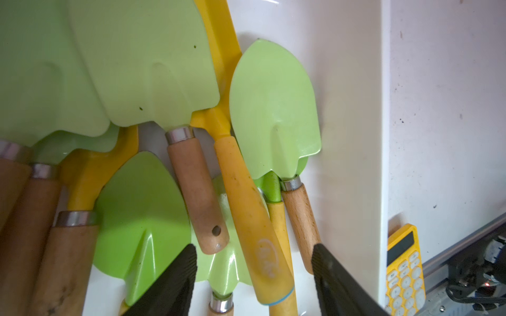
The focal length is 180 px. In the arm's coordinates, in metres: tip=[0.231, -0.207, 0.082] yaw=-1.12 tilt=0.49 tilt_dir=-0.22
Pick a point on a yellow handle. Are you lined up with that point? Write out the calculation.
Yellow handle: pixel (246, 205)
Where the gripper would land: (248, 244)
Gap right in the picture ≈ 0.002 m
Gap up in the picture ≈ 0.019 m
Picture right, in the arm's axes = (cos(yaw), sin(yaw)) = (cos(-1.12), sin(-1.12)) = (0.436, -0.900)
Picture up, in the arm's axes = (-sin(yaw), cos(yaw)) = (0.900, 0.436)
Move = gap right · picture right + gap up · picture up = 0.002 · (0.436, -0.900) + 0.019 · (0.900, 0.436) = (0.018, 0.006) m
New position = tip + move = (0.231, -0.207) + (0.018, 0.006) = (0.249, -0.201) m
Length of the move = √(0.018² + 0.006²) = 0.019 m
Lined up (within 0.02 m)? 0.019 < 0.02, so yes
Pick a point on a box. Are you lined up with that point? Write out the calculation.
Box: pixel (353, 123)
Where the gripper would land: (248, 244)
Gap right in the picture ≈ 0.081 m
Gap up in the picture ≈ 0.069 m
Picture right, in the arm's axes = (cos(yaw), sin(yaw)) = (cos(-1.12), sin(-1.12)) = (0.436, -0.900)
Picture up, in the arm's axes = (-sin(yaw), cos(yaw)) = (0.900, 0.436)
Move = gap right · picture right + gap up · picture up = 0.081 · (0.436, -0.900) + 0.069 · (0.900, 0.436) = (0.097, -0.043) m
New position = tip + move = (0.231, -0.207) + (0.097, -0.043) = (0.328, -0.250) m
Length of the move = √(0.097² + (-0.043)²) = 0.106 m
Lined up (within 0.02 m)? 0.106 ≥ 0.02, so no
